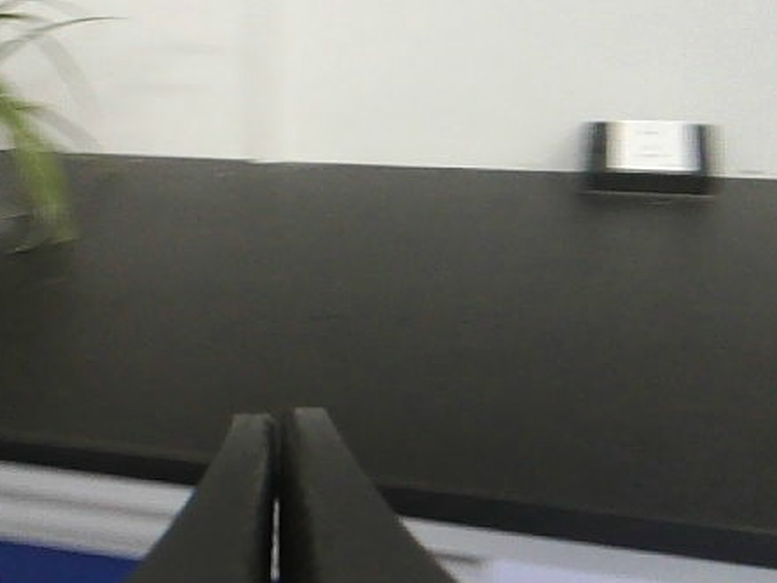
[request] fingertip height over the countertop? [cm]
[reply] 24.4 cm
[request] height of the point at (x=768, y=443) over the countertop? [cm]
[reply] 0.0 cm
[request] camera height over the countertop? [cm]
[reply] 31.5 cm
